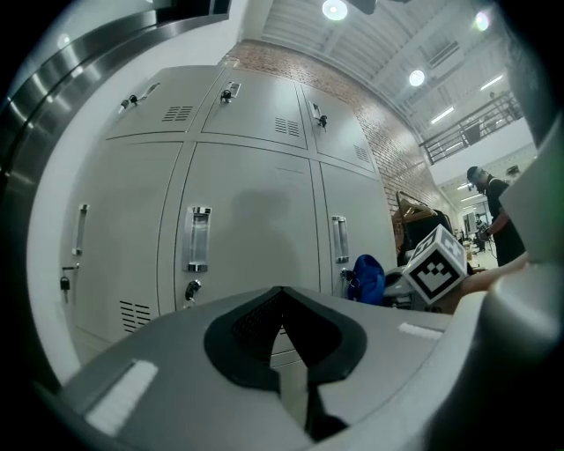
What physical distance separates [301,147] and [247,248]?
0.282m

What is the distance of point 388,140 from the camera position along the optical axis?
180.8cm

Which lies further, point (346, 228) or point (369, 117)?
point (369, 117)

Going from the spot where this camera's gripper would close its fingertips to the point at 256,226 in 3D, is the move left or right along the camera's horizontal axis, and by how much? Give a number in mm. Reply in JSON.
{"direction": "left", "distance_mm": 54}

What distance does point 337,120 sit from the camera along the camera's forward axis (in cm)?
42.4

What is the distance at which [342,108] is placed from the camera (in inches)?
18.80

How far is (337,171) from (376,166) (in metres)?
0.248

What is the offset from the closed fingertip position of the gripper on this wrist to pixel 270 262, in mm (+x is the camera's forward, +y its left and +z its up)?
(117, 29, -15)

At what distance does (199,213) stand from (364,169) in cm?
49.0

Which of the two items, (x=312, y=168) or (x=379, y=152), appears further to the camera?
(x=379, y=152)

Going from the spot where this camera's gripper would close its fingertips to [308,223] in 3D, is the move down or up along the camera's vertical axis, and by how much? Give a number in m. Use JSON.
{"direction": "up", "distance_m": 0.055}

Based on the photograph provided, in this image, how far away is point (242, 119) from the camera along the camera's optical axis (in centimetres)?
27.8

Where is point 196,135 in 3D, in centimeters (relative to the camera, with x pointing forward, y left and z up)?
(23.0, 19.0, 19.6)

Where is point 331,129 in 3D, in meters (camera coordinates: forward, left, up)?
(0.388, -0.169, 0.327)

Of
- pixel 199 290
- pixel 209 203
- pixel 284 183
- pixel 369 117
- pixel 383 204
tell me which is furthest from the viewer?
pixel 369 117

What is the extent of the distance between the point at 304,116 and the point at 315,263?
0.440m

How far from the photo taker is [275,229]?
24.4 cm

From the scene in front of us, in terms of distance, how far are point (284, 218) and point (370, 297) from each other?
8.27 inches

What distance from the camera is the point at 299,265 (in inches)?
9.57

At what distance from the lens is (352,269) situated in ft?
0.933

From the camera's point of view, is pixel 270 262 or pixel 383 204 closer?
pixel 270 262

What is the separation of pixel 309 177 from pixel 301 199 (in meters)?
0.065

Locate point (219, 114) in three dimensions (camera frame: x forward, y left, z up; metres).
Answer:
(0.260, 0.158, 0.279)

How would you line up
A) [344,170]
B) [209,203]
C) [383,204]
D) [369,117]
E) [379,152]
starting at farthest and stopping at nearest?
[369,117] > [379,152] > [383,204] > [344,170] > [209,203]

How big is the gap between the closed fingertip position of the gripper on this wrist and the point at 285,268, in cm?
12.7

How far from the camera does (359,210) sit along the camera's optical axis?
0.333 m

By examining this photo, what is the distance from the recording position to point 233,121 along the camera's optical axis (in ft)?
0.879
